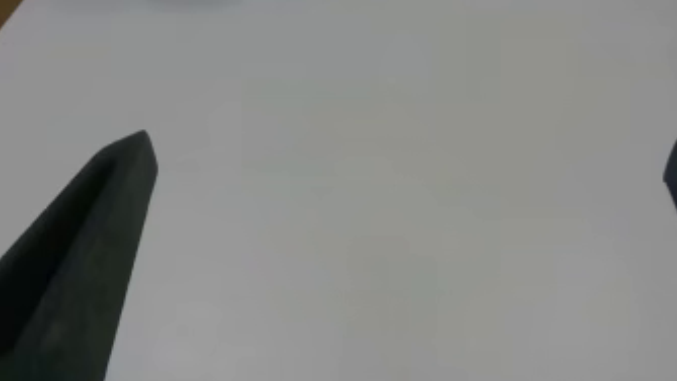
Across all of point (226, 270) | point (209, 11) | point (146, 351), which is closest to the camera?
point (146, 351)

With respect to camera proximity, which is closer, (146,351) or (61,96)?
(146,351)

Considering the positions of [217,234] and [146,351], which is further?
[217,234]

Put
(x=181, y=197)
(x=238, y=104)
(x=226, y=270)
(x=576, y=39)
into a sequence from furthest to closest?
1. (x=576, y=39)
2. (x=238, y=104)
3. (x=181, y=197)
4. (x=226, y=270)

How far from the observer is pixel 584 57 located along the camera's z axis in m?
0.39

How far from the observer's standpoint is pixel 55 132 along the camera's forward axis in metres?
0.36

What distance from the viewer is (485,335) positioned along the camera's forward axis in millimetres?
256

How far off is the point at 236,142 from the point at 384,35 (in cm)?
13.2

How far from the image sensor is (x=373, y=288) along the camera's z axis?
27.5cm

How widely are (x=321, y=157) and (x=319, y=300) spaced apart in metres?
0.09

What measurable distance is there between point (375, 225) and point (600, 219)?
103mm

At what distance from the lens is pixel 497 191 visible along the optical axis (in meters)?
0.31

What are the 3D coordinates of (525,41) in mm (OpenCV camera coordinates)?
(119, -94, 408)

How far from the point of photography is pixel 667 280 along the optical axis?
27.0 centimetres

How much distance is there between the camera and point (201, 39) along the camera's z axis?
0.42 metres

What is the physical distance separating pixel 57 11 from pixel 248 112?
19.0cm

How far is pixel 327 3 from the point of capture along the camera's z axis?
452 mm

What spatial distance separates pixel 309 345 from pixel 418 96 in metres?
0.17

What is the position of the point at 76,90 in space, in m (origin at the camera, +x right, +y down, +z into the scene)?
(-0.154, -0.059, 0.389)

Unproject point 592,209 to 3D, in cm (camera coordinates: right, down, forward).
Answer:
(11.9, 0.9, 30.1)

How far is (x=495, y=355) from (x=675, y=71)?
9.07 inches

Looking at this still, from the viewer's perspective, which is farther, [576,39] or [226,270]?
[576,39]

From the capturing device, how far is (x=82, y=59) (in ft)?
1.35
